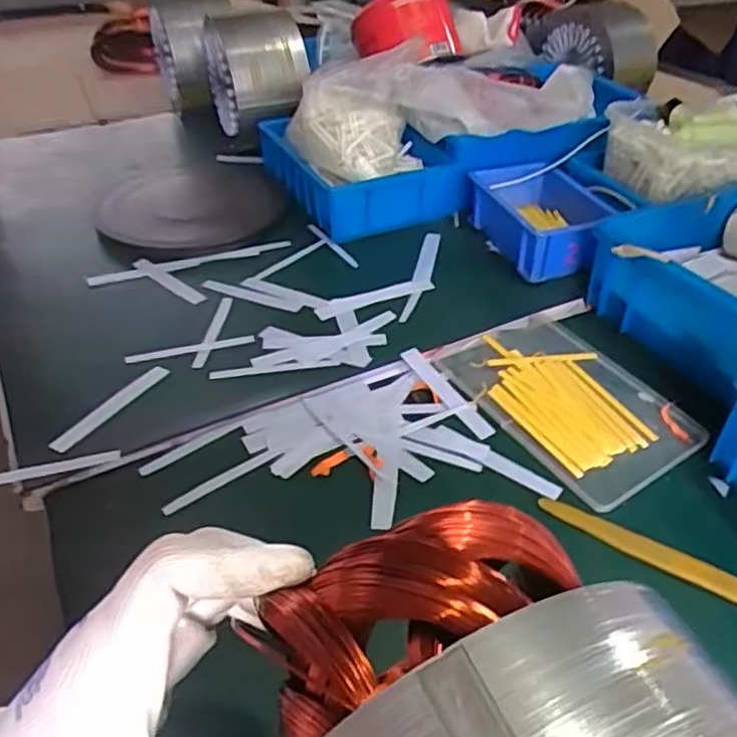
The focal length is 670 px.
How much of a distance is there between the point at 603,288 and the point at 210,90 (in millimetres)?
578

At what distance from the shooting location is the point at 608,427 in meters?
0.472

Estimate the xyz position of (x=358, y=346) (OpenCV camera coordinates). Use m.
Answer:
(-0.008, -0.018, 0.541)

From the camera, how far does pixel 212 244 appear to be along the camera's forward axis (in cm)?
66.2

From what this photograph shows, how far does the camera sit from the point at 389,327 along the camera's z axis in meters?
0.560

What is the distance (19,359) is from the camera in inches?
22.02

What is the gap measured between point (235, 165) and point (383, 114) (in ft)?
0.785

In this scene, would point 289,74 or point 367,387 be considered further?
point 289,74

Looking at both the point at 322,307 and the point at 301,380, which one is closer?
the point at 301,380

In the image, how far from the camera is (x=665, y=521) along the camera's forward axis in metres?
0.418

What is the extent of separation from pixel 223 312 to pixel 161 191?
270 mm

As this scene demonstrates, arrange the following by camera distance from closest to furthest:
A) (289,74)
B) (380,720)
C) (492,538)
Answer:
1. (380,720)
2. (492,538)
3. (289,74)

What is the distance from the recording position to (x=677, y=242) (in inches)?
23.68

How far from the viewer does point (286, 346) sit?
1.785 feet

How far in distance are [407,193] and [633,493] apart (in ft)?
1.261

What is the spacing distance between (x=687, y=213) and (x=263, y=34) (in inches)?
20.14

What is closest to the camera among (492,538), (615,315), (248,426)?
(492,538)

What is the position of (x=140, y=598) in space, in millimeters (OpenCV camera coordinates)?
(-73, 74, 220)

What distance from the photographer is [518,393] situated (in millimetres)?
499

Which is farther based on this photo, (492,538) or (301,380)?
(301,380)

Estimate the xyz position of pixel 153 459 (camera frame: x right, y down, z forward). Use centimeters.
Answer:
(-14.2, 6.1, 45.5)

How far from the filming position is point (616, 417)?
1.582 ft

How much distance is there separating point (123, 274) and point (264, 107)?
0.279 m
